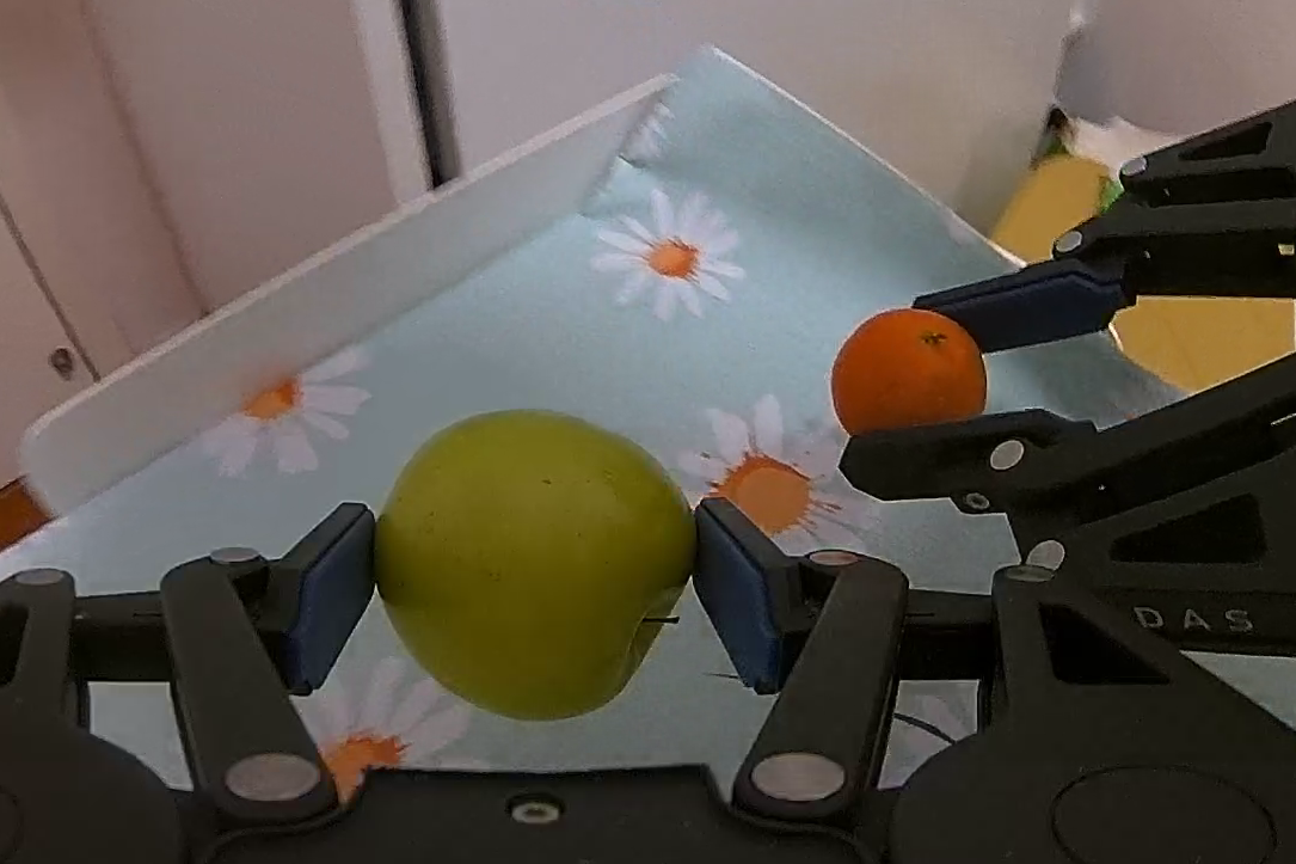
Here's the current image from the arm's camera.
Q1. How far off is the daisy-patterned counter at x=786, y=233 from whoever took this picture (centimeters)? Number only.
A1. 30.4

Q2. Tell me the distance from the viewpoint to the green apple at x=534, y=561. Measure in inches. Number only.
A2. 4.9

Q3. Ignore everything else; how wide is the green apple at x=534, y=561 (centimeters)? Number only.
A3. 4.8

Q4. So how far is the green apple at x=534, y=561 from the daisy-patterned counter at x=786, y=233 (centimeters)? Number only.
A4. 20.9

